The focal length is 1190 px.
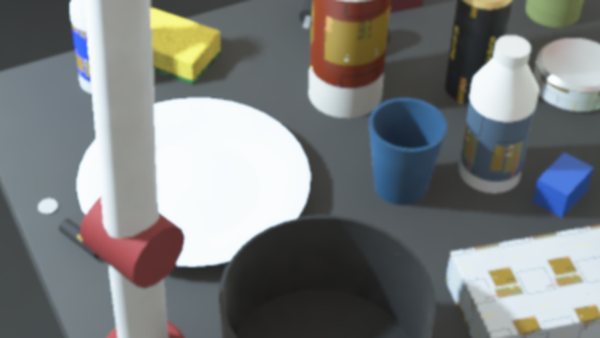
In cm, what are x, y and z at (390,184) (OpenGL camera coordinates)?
(8.4, -1.4, -112.5)

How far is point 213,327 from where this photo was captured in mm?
1038

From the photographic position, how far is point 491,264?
1.04m

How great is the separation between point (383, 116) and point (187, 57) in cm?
23.6

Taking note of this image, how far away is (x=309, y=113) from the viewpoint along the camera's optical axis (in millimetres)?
1234

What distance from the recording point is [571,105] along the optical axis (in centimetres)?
123.5

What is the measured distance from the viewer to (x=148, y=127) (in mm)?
791

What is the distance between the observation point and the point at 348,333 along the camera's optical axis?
3.390 feet

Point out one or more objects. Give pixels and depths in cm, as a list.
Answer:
- plate (217, 174): 116.3 cm
- sponge (182, 47): 125.3 cm
- box (568, 292): 102.6 cm

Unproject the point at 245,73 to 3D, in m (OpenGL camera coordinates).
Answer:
(-0.059, 0.103, -1.276)

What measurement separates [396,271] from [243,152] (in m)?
0.24

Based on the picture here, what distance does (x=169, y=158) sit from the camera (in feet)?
3.86

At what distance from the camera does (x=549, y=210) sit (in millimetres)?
1146
